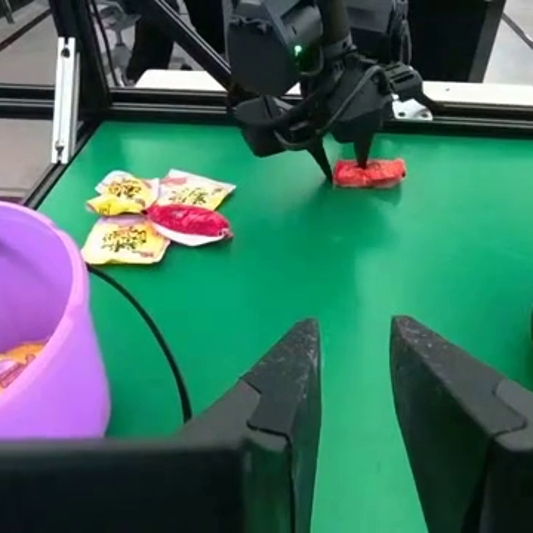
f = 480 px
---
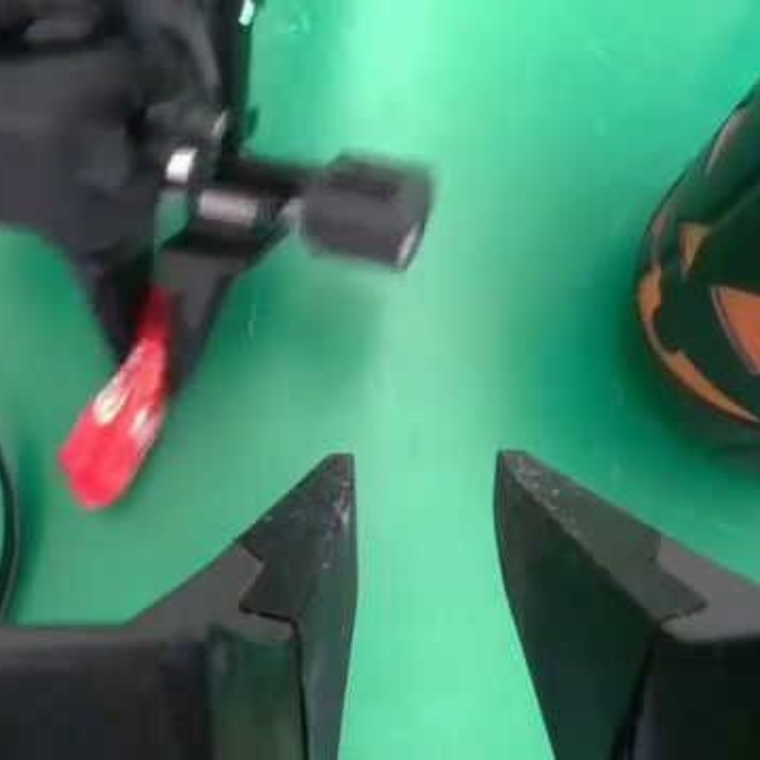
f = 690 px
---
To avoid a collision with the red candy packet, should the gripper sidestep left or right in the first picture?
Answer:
left
